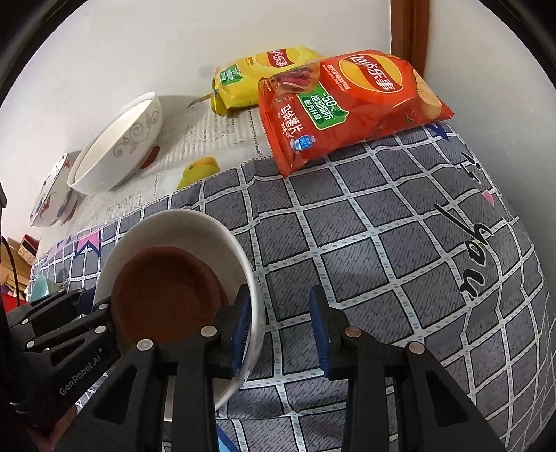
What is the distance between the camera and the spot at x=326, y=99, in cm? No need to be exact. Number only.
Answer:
15
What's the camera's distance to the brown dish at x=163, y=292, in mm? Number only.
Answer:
111
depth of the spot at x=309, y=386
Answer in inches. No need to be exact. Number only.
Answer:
4
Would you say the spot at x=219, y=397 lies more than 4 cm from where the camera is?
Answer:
yes
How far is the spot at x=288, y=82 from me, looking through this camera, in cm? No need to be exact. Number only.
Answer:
15
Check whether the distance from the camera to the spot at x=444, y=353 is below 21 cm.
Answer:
yes
